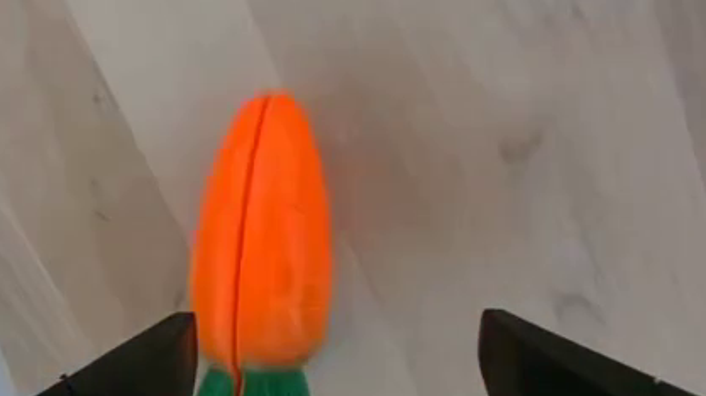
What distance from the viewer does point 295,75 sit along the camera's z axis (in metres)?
0.153

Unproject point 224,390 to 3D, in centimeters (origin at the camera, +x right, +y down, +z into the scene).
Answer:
(-3.3, 4.9, 13.3)

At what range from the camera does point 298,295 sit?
13.0 centimetres

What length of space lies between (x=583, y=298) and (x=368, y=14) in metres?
0.102

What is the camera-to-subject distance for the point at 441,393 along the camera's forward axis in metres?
0.173

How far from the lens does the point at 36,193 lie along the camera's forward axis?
15.8cm

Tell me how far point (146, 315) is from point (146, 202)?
3.7 cm

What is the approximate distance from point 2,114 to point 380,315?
129 mm

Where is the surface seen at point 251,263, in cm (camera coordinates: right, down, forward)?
(-2.4, 1.5, 12.7)

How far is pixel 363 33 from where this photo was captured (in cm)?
15.1

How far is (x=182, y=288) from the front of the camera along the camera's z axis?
0.165m

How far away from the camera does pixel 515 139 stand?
0.158m

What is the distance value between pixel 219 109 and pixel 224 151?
0.026m

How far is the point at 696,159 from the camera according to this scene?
0.160m

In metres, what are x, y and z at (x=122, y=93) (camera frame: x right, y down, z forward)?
(-0.066, -0.030, 0.153)

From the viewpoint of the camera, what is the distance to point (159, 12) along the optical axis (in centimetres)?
14.9

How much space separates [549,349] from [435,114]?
8.3 cm

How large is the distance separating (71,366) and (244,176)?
10.1 centimetres
